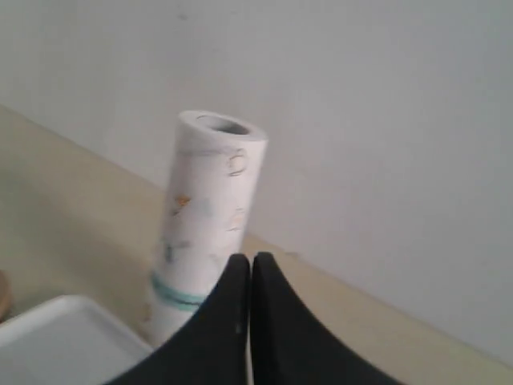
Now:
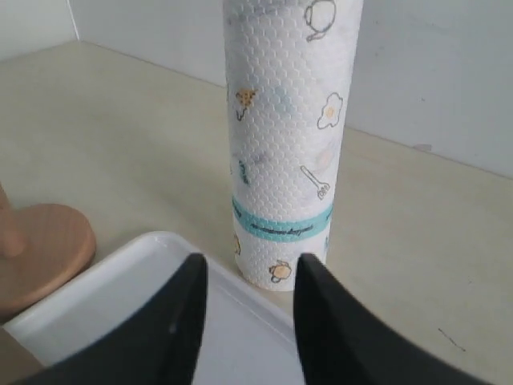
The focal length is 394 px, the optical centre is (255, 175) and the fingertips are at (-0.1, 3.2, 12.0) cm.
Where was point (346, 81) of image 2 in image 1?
[248, 203]
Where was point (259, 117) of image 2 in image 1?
[189, 215]
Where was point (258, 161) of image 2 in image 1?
[183, 246]
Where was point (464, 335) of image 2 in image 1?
out of view
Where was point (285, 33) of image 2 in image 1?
[215, 169]
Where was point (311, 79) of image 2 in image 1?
[227, 198]
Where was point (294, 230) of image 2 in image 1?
[199, 302]
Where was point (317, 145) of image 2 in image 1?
[225, 241]
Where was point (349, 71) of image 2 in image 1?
[250, 197]
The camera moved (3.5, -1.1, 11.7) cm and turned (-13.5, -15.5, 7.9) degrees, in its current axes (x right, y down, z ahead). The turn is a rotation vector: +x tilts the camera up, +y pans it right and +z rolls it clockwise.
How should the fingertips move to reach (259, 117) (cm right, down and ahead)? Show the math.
Same point in image 1: (189, 215)
Lens distortion: small
Corrected for the turn = (189, 215) rotated by (13.5, 15.5, -7.9) degrees = (296, 123)
Shift in x = 296 − 259 = 37 px
Pixels from centre = 296 − 255 = 41 px
Depth = (focal length × move right − pixels from centre × move ahead) ÷ shift = (394 × 3.5 − 41 × 11.7) ÷ 37 = (1379 − 479.7) ÷ 37 = 899.3 ÷ 37 = 24.3 cm
Right of the camera = (x − centre x) × depth ÷ focal length = (259 − 255) × 24.3 ÷ 394 = 0.2 cm
Down from the camera = (y − centre y) × depth ÷ focal length = (117 − 175) × 24.3 ÷ 394 = -3.6 cm
From the fingertips = (right, down, depth) − fingertips = (0.2, -3.6, 24.3) − (-0.1, 3.2, 12.0) = (0.3, -6.8, 12.3) cm
Is that point where the fingertips would close? no
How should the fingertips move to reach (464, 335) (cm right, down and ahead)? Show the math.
Same point in image 1: out of view, so can't triangulate
Depth ≈ 28.3 cm
Right of the camera ≈ 14.8 cm
Down from the camera ≈ 11.3 cm
From the fingertips = (right, down, depth) − fingertips = (14.8, 11.3, 28.3) − (-0.1, 3.2, 12.0) = (14.9, 8.1, 16.3) cm
Is that point where the fingertips would close? no
